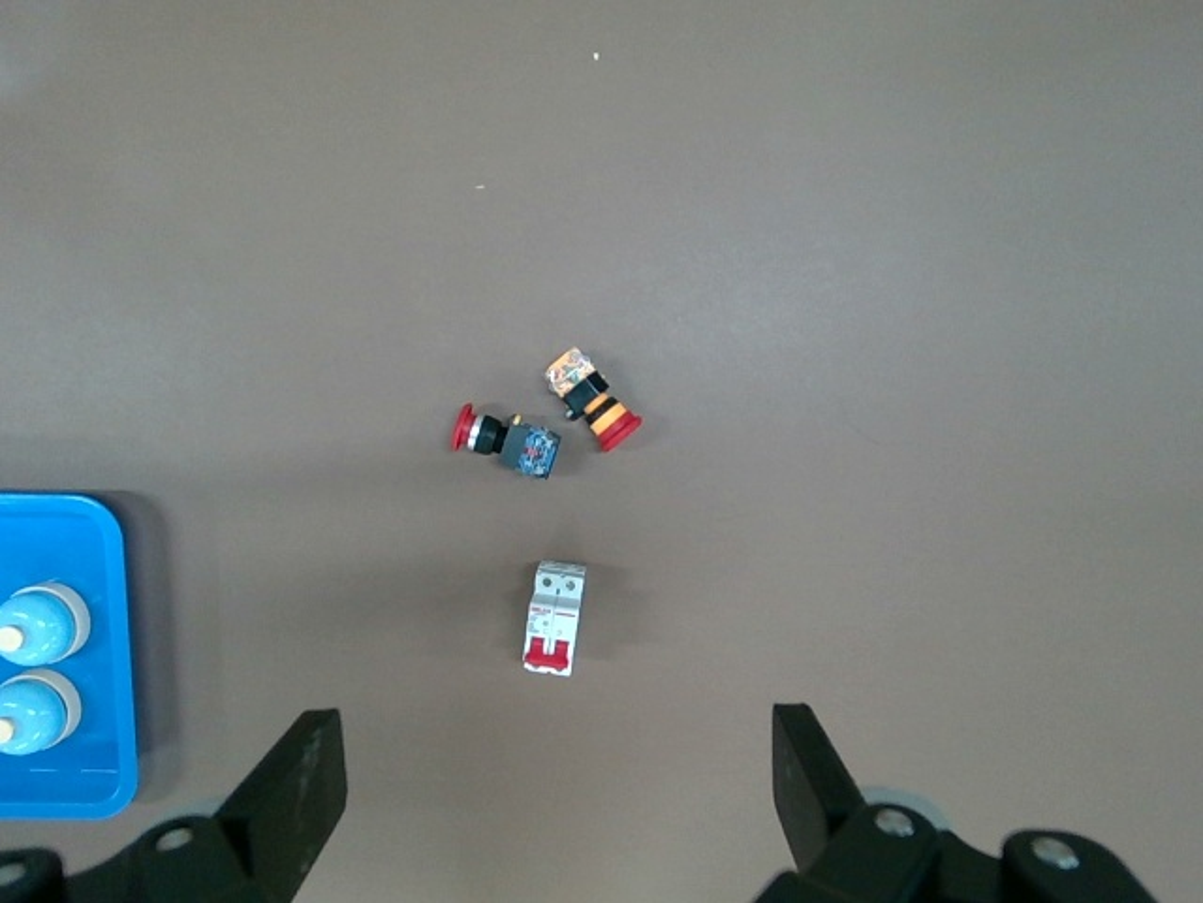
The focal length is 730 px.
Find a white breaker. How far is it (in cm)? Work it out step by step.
Location: (553, 616)
Opposite edges: (545, 671), (561, 563)
Apparent size = √((561 − 545)² + (671 − 563)²) = 109 px
Actual size ≈ 7.8 cm
Distance from the camera = focal length × actual size ÷ apparent size = 730 × 7.8 ÷ 109 = 52.2 cm
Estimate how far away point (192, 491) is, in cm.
57.8
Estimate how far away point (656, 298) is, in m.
0.552
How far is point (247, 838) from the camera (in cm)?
11.2
